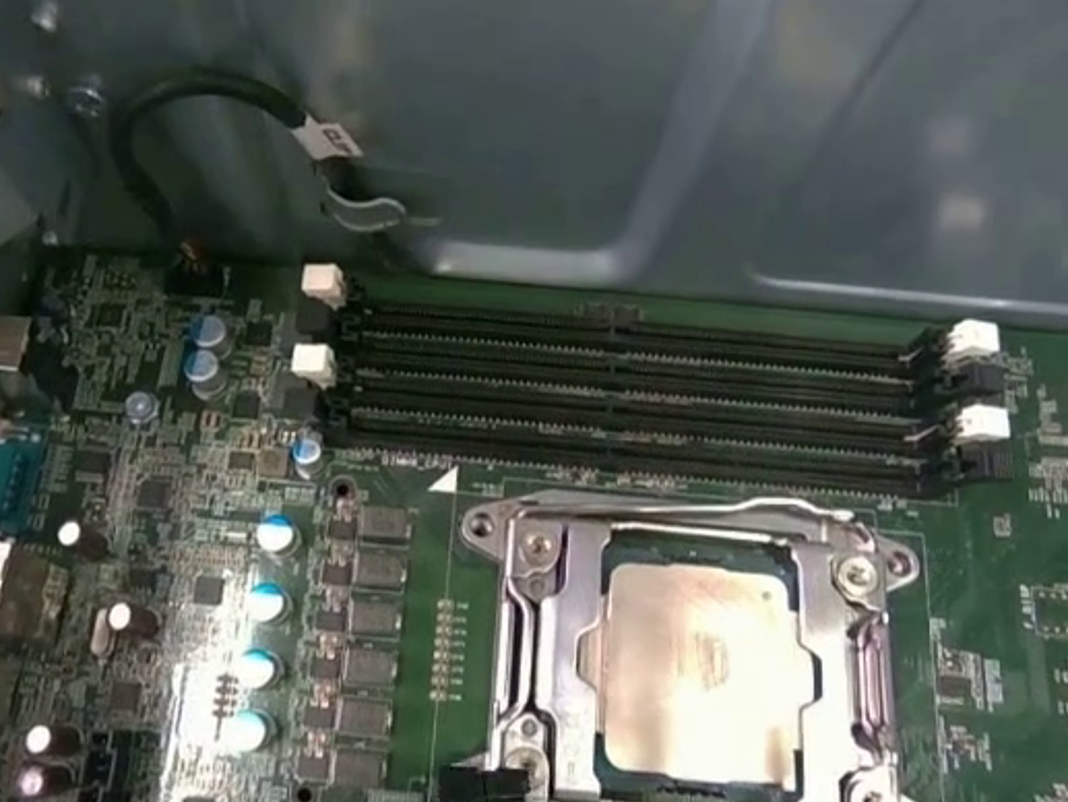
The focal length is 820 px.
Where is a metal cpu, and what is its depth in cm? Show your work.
Pixel: (693, 699)
Endpoints: (496, 675), (890, 687)
Span in the image = √((890 - 496)² + (687 - 675)²) = 394 px
Actual span ≈ 8.2 cm
Depth = focal length · actual span / span in the image = 820 · 8.2 / 394 = 17.1 cm
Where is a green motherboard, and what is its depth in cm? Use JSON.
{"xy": [996, 621], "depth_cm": 18.0}
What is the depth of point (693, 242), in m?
0.184
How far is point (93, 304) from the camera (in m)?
0.199
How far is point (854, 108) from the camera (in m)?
0.143
